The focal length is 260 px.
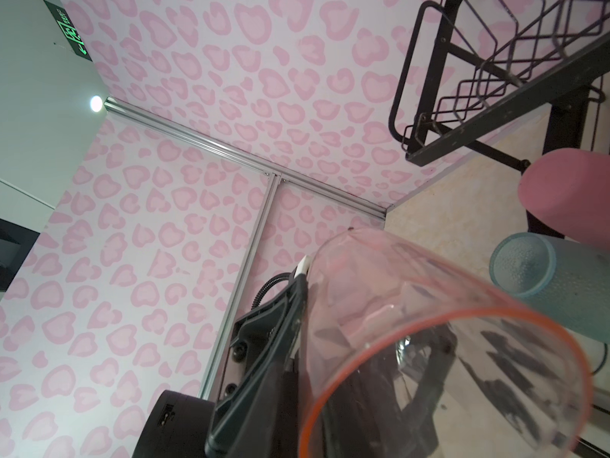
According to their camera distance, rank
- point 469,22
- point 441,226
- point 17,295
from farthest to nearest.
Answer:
1. point 17,295
2. point 441,226
3. point 469,22

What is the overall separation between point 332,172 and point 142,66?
1.877 ft

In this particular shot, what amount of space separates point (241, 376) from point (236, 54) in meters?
0.60

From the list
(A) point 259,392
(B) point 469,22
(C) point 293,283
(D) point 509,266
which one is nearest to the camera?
(A) point 259,392

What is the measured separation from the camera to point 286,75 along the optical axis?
1.820 feet

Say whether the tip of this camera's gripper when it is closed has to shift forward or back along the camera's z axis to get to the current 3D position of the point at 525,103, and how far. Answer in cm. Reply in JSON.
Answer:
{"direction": "forward", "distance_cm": 6.9}

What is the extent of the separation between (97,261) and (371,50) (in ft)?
2.69

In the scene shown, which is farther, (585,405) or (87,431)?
(87,431)

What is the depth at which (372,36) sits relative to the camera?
0.44 metres

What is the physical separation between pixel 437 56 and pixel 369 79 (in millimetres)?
231

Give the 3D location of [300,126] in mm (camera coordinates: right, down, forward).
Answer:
(-13, -252, 675)

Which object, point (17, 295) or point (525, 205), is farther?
point (17, 295)

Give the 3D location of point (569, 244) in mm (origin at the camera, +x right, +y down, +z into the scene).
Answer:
(229, 13, 227)

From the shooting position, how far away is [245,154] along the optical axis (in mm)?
834

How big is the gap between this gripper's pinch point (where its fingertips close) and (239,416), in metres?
0.04

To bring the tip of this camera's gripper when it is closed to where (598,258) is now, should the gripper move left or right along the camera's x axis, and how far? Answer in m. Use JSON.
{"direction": "right", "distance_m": 0.252}

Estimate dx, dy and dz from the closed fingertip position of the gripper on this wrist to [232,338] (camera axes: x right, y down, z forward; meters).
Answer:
(-0.040, 0.011, 0.059)

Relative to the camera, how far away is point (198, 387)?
0.67 metres

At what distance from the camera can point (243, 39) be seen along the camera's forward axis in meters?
0.51

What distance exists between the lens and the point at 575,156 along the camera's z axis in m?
0.23

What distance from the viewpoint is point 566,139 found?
13.11 inches

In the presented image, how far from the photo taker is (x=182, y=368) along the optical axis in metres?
0.67

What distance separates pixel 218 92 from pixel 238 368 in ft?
2.22

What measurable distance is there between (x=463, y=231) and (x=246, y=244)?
57.2cm

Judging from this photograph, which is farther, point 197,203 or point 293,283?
point 197,203

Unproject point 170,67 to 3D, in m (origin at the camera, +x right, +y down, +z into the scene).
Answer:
(-0.330, -0.370, 0.621)

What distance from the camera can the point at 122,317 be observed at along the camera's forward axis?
66.9 centimetres
